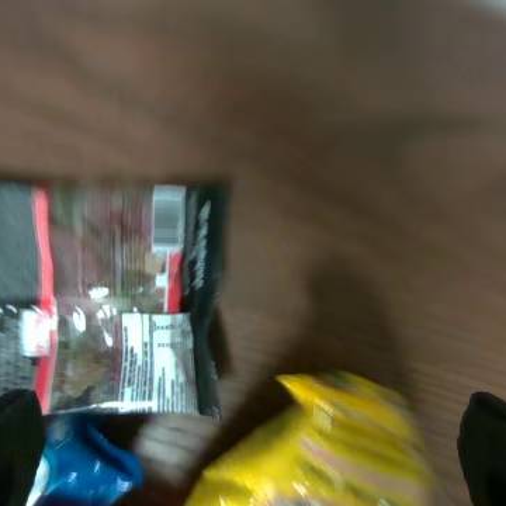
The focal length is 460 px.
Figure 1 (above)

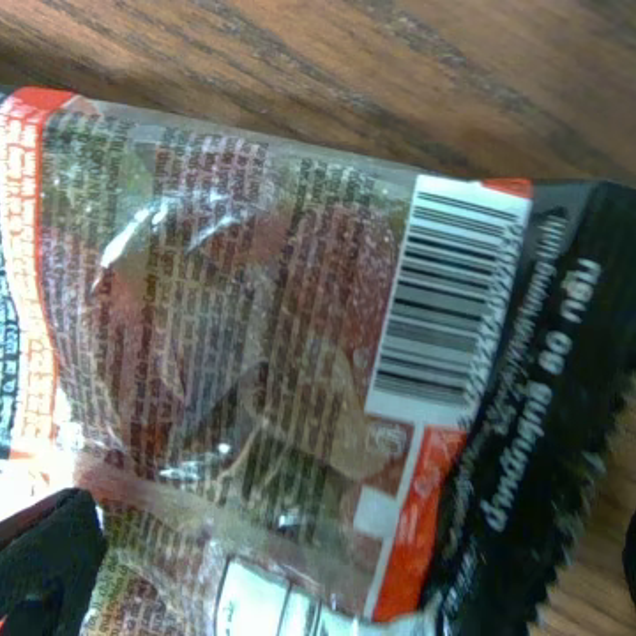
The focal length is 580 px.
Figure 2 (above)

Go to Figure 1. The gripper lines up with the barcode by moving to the left.
